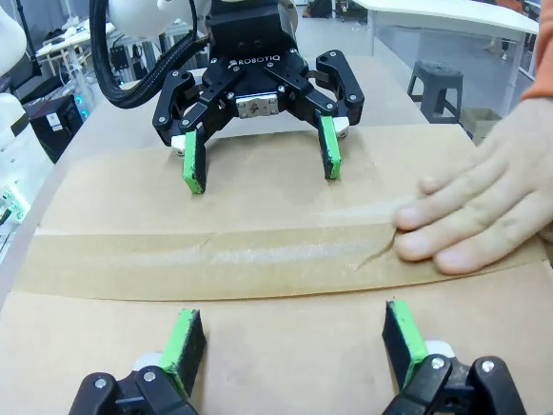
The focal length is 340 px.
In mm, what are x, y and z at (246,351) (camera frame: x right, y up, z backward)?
(-14, -65, -147)

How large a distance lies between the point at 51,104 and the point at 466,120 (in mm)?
2437

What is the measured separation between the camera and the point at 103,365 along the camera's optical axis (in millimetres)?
132

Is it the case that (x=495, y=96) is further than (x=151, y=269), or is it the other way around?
(x=495, y=96)

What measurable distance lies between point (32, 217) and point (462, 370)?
1.637 feet

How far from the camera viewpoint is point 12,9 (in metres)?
2.063

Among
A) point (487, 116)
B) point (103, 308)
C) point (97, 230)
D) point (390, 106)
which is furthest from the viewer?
point (487, 116)

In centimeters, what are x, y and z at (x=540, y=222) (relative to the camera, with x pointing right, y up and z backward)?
(14.3, -0.7, -14.8)

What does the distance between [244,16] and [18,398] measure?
0.270 meters

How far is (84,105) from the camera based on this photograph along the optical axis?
1.882 m

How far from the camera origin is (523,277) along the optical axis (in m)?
0.161

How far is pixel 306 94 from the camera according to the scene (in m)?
0.232

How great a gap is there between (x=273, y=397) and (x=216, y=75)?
0.718 feet

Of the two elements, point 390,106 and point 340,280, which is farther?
point 390,106

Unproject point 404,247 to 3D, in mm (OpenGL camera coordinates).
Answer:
(69, -22, -178)

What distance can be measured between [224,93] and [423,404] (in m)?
0.226

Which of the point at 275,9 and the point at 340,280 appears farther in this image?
the point at 275,9

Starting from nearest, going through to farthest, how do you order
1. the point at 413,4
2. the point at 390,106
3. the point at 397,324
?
1. the point at 397,324
2. the point at 390,106
3. the point at 413,4

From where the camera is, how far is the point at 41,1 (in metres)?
2.765

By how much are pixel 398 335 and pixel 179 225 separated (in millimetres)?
148

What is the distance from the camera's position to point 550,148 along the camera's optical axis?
0.483 feet

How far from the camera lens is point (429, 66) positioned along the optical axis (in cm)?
176.1

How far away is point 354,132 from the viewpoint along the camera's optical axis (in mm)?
267
